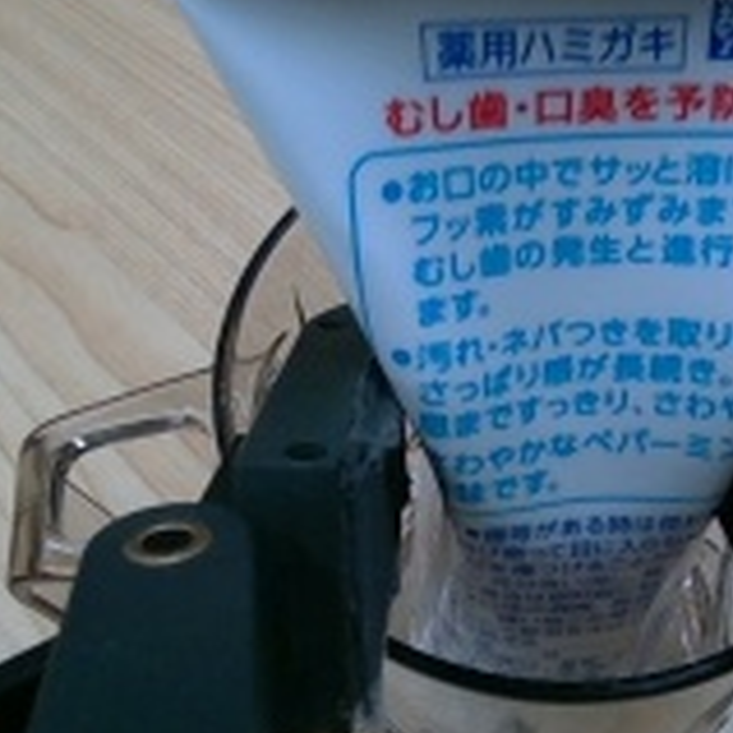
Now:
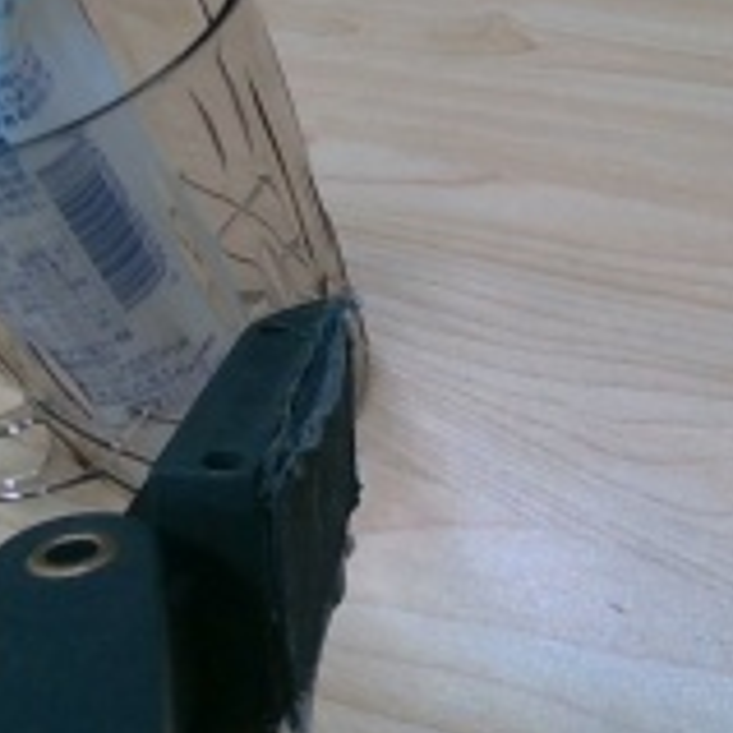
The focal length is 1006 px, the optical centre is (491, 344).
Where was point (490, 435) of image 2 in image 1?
out of view
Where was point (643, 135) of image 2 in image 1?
out of view
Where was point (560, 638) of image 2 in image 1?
out of view
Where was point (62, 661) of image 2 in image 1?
on the gripper
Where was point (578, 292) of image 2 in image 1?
out of view
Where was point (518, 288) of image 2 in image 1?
out of view
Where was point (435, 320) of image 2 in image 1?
out of view
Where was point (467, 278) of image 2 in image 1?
out of view
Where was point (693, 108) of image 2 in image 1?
out of view
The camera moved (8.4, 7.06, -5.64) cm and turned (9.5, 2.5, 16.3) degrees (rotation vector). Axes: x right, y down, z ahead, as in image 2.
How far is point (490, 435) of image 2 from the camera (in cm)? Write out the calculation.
Same point in image 1: out of view, so can't triangulate
Depth by eye: about 22.1 cm
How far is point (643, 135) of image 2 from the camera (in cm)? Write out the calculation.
Same point in image 1: out of view, so can't triangulate
Depth by eye: about 28.0 cm
